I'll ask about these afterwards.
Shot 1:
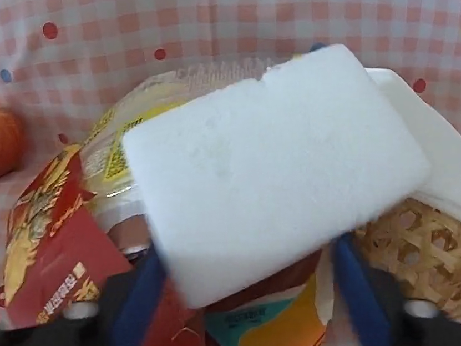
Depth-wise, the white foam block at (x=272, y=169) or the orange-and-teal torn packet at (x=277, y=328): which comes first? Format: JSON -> {"estimate": "white foam block"}
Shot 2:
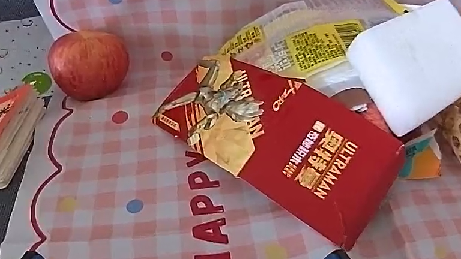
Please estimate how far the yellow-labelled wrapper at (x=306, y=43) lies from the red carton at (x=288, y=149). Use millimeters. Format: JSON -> {"estimate_mm": 97}
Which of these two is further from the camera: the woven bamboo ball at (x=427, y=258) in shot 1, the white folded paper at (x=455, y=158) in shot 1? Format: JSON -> {"estimate": "white folded paper"}
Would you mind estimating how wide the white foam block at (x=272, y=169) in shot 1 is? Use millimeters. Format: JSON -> {"estimate_mm": 64}
